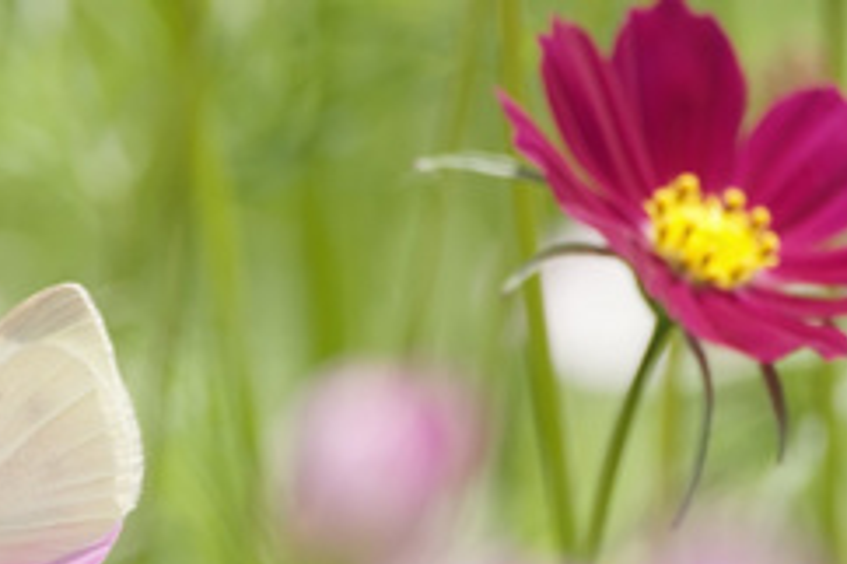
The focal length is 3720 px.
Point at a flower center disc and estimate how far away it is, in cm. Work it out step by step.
Position in the image: (712, 232)
Edge pixels: (645, 204), (778, 260)
Apparent size = √((778 − 645)² + (260 − 204)²) = 144 px
Real size ≈ 1.5 cm
Distance from the camera = focal length × real size / apparent size = 3720 × 1.5 / 144 = 38.8 cm
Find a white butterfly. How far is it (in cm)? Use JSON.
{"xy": [15, 450], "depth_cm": 33.9}
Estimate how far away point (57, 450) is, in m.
0.339
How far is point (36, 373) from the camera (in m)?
0.335
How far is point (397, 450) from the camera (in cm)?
49.2
